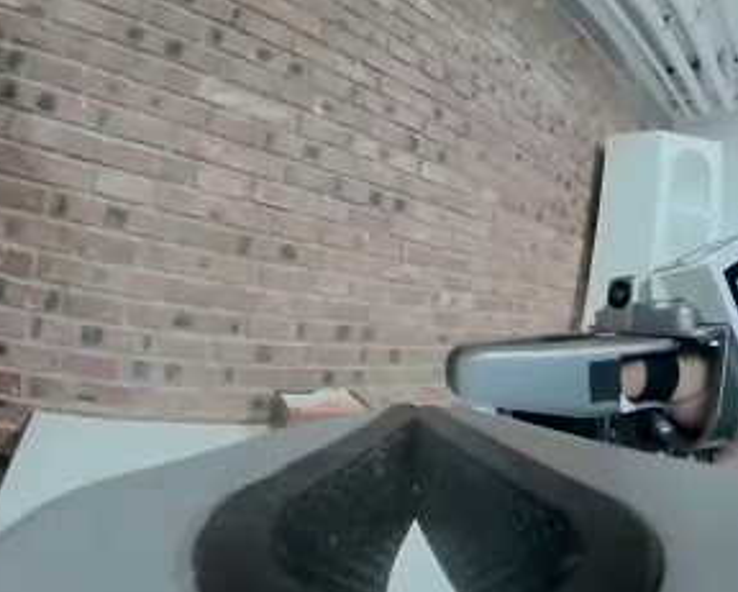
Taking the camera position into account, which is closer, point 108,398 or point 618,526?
point 618,526

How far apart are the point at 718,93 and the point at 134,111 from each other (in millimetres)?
2789

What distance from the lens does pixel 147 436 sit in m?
0.734

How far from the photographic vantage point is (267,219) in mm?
833

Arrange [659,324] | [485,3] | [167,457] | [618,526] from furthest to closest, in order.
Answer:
[485,3] → [167,457] → [659,324] → [618,526]

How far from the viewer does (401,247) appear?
3.403ft

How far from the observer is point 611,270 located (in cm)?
143.9

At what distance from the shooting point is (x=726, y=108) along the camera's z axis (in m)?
1.643

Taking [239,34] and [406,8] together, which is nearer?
[239,34]

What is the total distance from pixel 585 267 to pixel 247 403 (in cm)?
149.6

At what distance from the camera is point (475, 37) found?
102.7cm

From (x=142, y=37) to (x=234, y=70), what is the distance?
0.659 feet

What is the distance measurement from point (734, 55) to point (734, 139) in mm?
596

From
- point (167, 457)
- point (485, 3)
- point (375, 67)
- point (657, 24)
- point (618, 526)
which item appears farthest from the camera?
point (657, 24)

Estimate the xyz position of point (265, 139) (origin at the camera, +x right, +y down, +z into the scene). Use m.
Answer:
(-0.233, -0.334, 0.789)

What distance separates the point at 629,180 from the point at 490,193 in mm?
740

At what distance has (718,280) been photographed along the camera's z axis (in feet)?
0.481

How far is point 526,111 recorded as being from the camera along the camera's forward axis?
3.991ft

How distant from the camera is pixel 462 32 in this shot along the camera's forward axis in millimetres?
998

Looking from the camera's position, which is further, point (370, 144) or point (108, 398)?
point (370, 144)

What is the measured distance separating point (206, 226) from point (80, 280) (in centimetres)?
26.7

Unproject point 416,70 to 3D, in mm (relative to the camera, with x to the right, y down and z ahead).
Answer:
(124, -621, 944)

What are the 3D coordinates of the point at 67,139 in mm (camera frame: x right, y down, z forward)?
(-569, -263, 593)
